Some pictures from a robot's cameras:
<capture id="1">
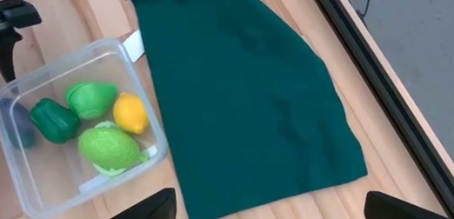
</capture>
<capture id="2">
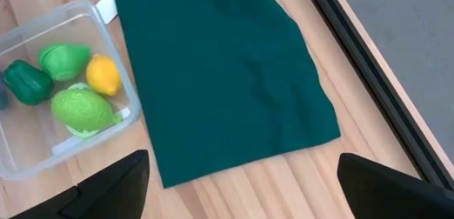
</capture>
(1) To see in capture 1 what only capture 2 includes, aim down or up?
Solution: down
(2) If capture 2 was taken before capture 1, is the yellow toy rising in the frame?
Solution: no
